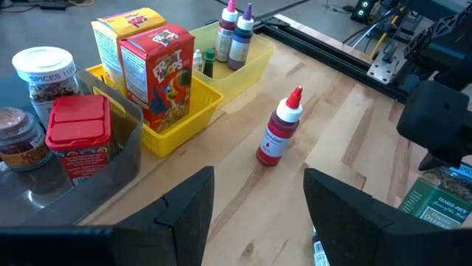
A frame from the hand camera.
> Treated as a south-up map, would the green-lidded spice jar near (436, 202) lie to the north of the small red-bodied bottle near (284, 121)? Return JSON.
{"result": "yes"}
> If the image were rotated by 180 degrees, would the green-lidded spice jar lie to the right or left of the small red-bodied bottle near (284, 121)? Return JSON.
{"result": "left"}
> Viewed from the camera, which direction does the small red-bodied bottle near (284, 121) move if it trades places with the green-lidded spice jar: right or left? Return JSON.
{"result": "right"}
> Relative to the green cap near (209, 56), is a leftward gripper move in the camera view a move toward or away from it? Return JSON.
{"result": "toward"}
> Suppose the lens faces north horizontally: is the yellow tray near (163, 142) more to the east or west of the image centre? Return JSON.
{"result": "west"}
> If the only one of the small red-bodied bottle near (284, 121) and the small purple bottle near (243, 32) left unmoved is the one nearest the lens, is the small purple bottle near (243, 32) left unmoved? Return JSON.
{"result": "no"}
